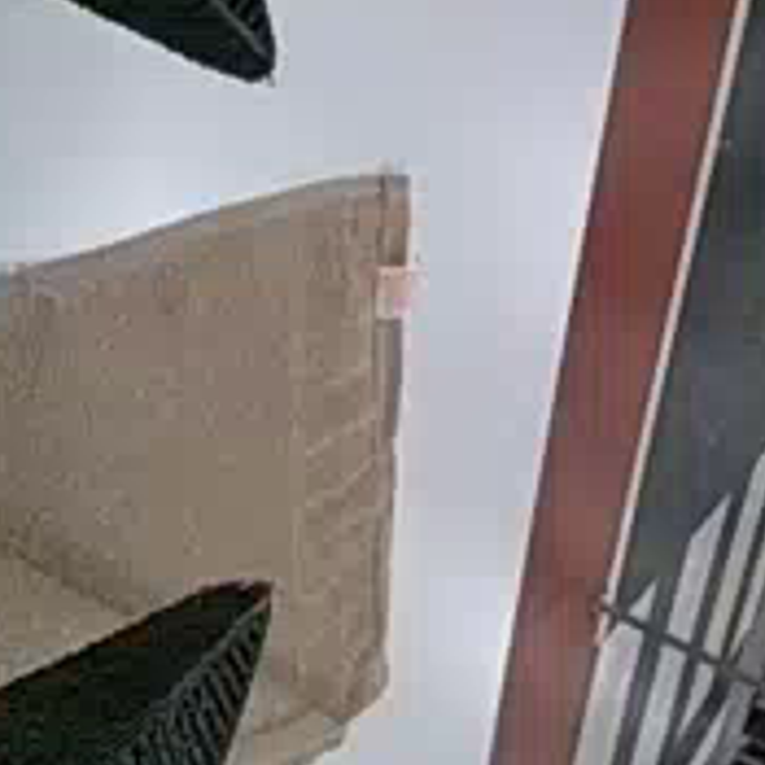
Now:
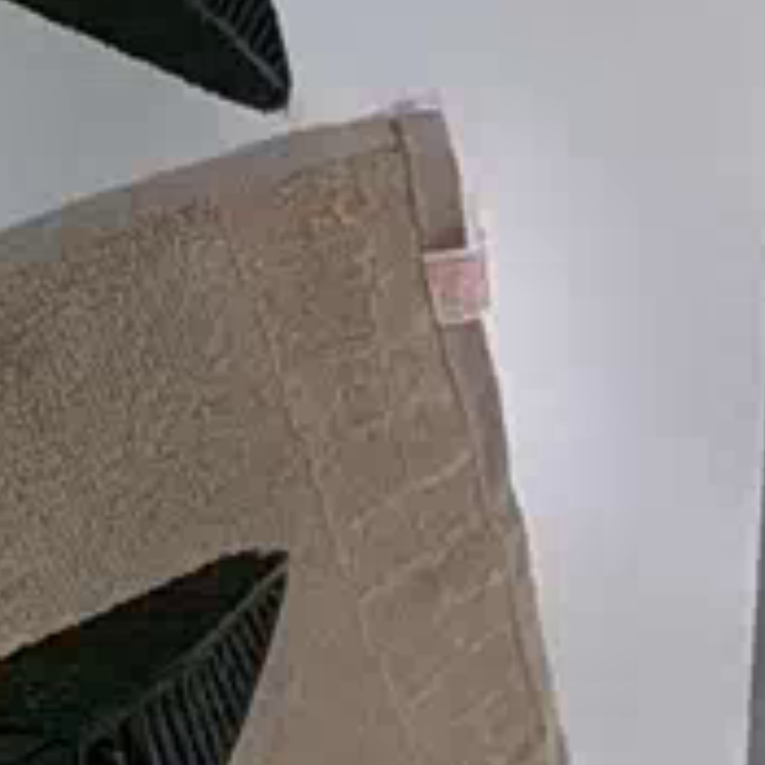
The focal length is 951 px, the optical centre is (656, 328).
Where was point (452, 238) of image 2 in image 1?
[398, 258]
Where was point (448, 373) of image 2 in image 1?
[375, 355]
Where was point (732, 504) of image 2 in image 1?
[520, 488]
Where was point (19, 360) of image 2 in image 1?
[167, 307]
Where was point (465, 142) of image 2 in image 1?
[413, 197]
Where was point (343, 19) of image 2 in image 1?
[367, 113]
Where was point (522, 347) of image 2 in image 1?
[418, 343]
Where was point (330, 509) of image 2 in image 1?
[293, 441]
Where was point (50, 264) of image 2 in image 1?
[198, 247]
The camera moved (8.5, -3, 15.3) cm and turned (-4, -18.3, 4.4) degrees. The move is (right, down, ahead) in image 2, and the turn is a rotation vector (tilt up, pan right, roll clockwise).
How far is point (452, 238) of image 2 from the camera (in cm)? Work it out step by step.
Match in image 1: (398, 258)
Lens distortion: small
With the camera's turn undone = (398, 258) rotated by (4, 18.3, -4.4) degrees = (700, 202)
Parallax in x = 700 − 452 = 248 px
Pixels from centre = 700 − 656 = 44 px
Depth = (focal length × move right − pixels from centre × move ahead) / parallax = (951 × 8.5 − 44 × 15.3) / 248 = (8083.5 − 673.2) / 248 = 7410.3 / 248 = 29.9 cm
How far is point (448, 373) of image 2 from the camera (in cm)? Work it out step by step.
Match in image 1: (375, 355)
Lens distortion: small
With the camera's turn undone = (375, 355) rotated by (4, 18.3, -4.4) degrees = (687, 298)
Parallax in x = 687 − 448 = 239 px
Pixels from centre = 687 − 656 = 31 px
Depth = (focal length × move right − pixels from centre × move ahead) / parallax = (951 × 8.5 − 31 × 15.3) / 239 = (8083.5 − 474.3) / 239 = 7609.2 / 239 = 31.8 cm
